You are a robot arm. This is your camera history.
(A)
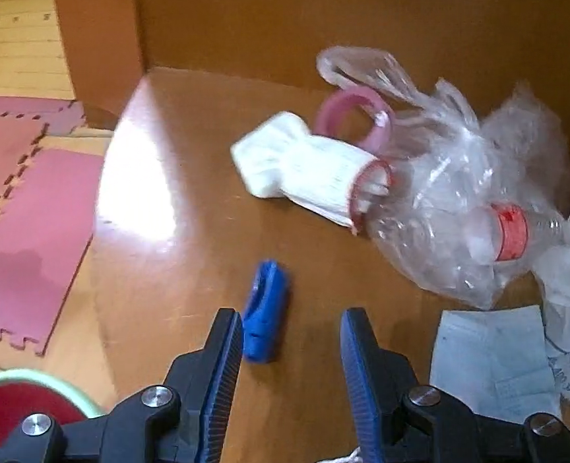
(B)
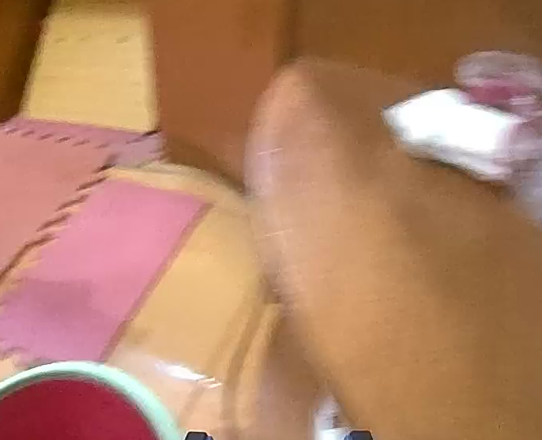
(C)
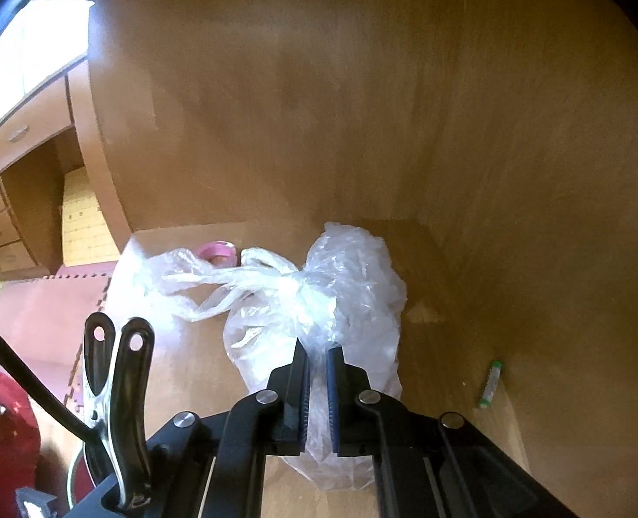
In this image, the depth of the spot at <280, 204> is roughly 29 centimetres.
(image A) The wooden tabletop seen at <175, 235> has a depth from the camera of 21 centimetres.
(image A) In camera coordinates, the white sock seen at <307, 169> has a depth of 20 centimetres.
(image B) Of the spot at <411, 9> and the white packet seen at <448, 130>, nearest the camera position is the white packet seen at <448, 130>.
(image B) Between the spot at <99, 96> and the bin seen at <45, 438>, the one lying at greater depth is the spot at <99, 96>.
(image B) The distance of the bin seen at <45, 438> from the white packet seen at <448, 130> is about 46 centimetres.
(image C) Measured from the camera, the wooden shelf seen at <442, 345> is 19 centimetres away.
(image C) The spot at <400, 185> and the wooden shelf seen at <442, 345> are 17 centimetres apart.
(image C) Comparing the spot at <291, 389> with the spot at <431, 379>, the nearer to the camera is the spot at <291, 389>.
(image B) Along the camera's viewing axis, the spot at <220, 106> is 82 centimetres out.
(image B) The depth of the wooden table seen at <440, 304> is 20 centimetres.
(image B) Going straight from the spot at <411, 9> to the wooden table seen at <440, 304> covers 24 centimetres.
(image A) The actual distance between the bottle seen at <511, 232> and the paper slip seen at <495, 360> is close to 6 centimetres.
